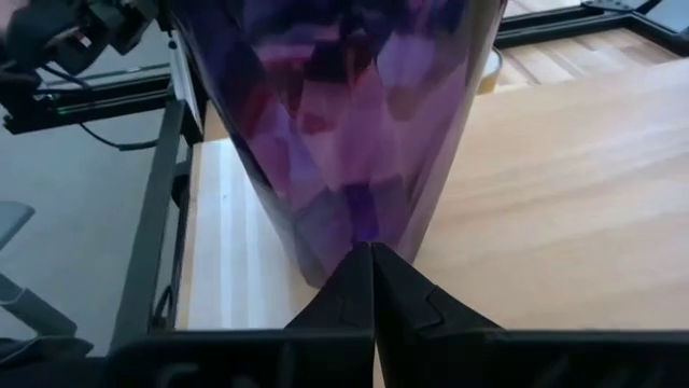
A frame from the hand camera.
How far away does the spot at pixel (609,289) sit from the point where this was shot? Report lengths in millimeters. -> The camera is separated from the spot at pixel (609,289) by 145 mm.
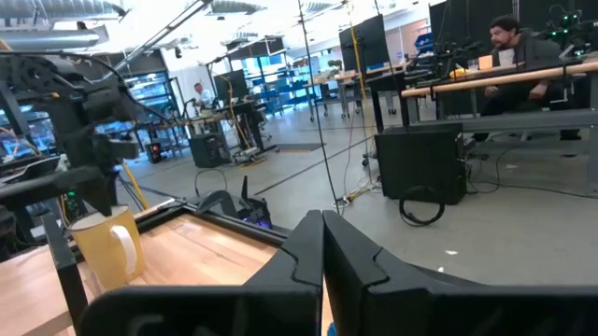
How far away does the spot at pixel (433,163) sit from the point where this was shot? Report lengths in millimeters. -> The camera is separated from the spot at pixel (433,163) by 2284 mm.
